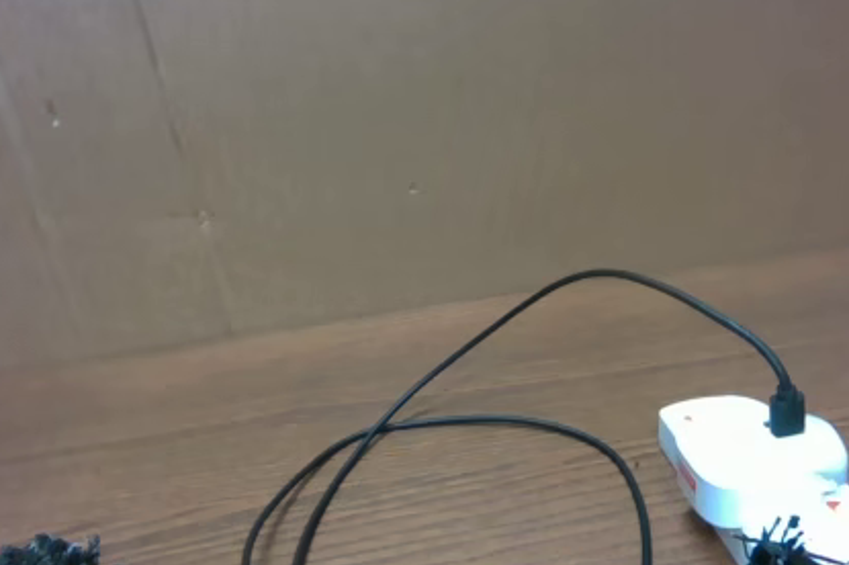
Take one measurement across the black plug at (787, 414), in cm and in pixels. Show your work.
True span ≈ 2.4 cm
Opposite edges: (787, 383), (787, 435)
Span in pixels = 435 - 383 = 52 px
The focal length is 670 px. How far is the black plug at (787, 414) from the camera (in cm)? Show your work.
Depth = focal length × true span / span in pixels = 670 × 2.4 / 52 = 30.9 cm
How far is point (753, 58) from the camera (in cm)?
54.4
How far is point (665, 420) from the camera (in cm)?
35.7
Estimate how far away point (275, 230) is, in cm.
60.7
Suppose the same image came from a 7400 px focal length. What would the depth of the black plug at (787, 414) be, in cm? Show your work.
Depth = focal length × true span / span in pixels = 7400 × 2.4 / 52 = 341.5 cm
